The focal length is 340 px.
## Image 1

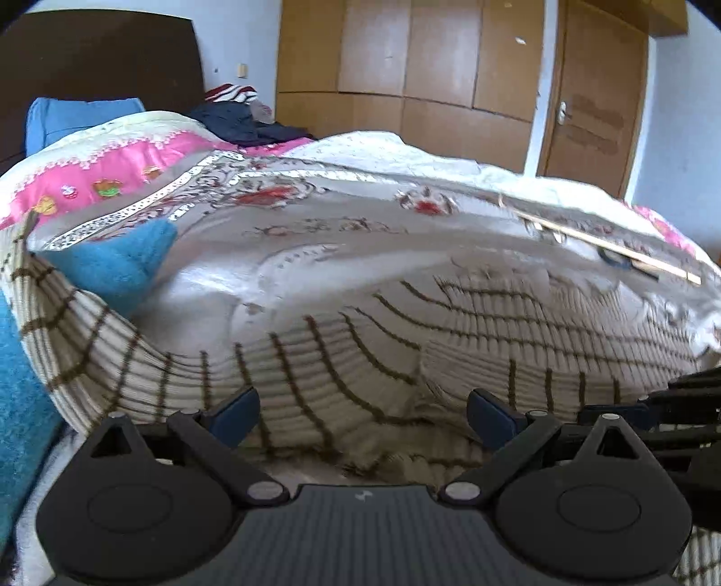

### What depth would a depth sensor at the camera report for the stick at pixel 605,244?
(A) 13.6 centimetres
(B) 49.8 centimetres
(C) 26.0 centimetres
B

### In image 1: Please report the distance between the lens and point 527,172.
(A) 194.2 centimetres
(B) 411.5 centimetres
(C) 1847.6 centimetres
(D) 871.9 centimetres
A

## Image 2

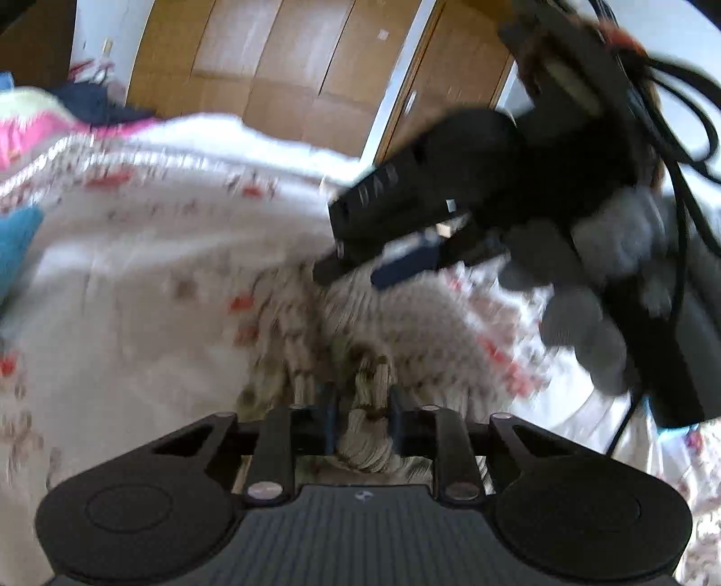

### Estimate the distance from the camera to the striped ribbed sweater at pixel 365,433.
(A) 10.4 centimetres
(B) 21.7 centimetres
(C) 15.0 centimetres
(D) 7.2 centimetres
C

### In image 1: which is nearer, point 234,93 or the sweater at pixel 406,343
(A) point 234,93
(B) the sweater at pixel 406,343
B

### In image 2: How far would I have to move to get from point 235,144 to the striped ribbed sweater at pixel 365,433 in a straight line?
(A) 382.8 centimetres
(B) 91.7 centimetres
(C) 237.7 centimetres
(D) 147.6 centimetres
B

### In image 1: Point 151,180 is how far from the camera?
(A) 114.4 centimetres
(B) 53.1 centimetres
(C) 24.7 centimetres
B

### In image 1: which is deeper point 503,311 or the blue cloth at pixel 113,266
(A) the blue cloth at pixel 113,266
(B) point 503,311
B

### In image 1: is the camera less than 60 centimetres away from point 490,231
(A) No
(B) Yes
B

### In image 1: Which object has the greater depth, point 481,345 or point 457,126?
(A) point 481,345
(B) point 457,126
B

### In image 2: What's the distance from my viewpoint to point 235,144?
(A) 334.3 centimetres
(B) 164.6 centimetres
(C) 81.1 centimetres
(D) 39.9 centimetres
C

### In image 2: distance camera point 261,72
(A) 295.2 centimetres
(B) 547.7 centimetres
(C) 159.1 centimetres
C

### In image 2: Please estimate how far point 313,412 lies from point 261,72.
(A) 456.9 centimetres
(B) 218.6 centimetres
B

